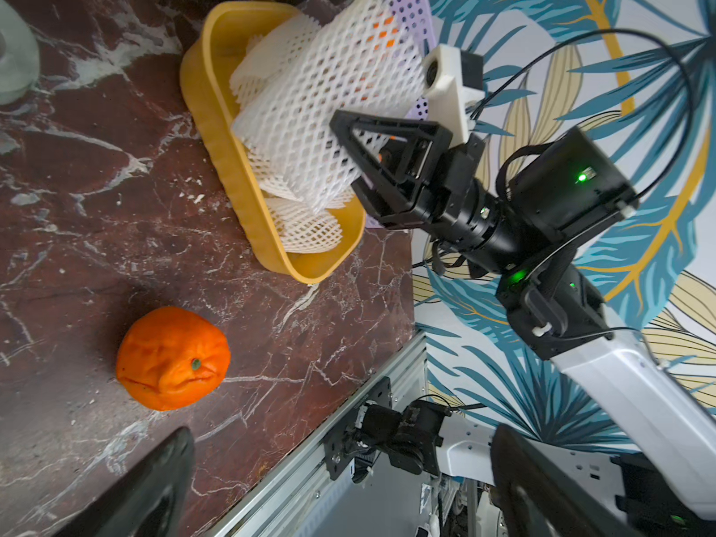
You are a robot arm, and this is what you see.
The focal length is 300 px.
In the image seen by the wrist camera, must the arm shift upward or downward to aim at the yellow tray @ (210, 116)?
=> up
Under 9 cm from my fingertips to the bare orange @ (173, 358)?
=> nope
Moving forward 17 cm along where it's aimed, does the hand stay short of the yellow tray @ (210, 116)?
=> yep
lateral delta fingertips to the yellow tray @ (210, 116)
=> 11.0 cm left
